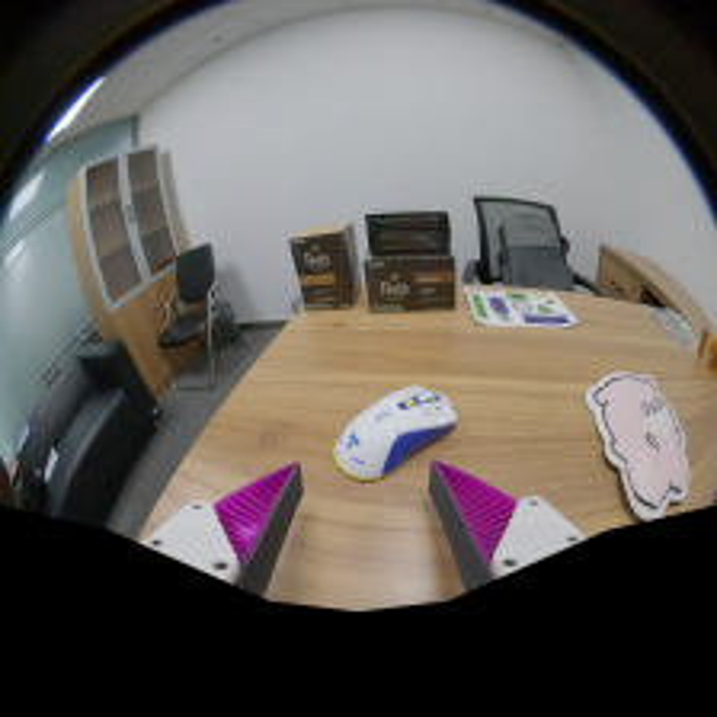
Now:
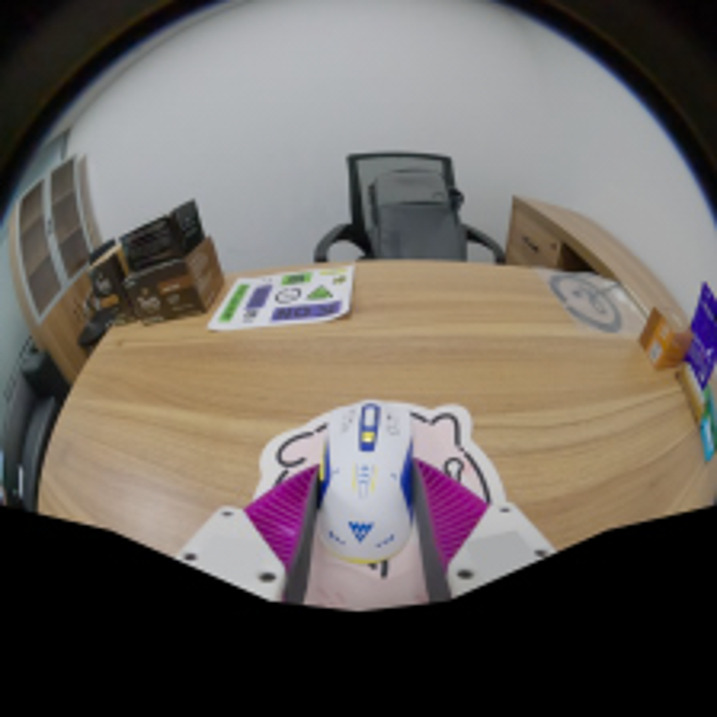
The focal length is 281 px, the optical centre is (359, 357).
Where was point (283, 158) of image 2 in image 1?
[410, 193]
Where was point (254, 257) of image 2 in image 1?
hidden
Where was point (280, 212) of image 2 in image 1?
hidden
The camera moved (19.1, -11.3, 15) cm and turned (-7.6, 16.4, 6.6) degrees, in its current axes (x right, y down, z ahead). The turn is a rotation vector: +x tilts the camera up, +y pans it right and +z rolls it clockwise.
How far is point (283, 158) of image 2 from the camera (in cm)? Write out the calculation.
In image 1: (410, 193)
Lens distortion: too large to triangulate
Estimated depth ~ 119.6 cm
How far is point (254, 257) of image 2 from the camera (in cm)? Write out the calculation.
In image 1: hidden, so can't triangulate
Estimated depth ~ 161.6 cm
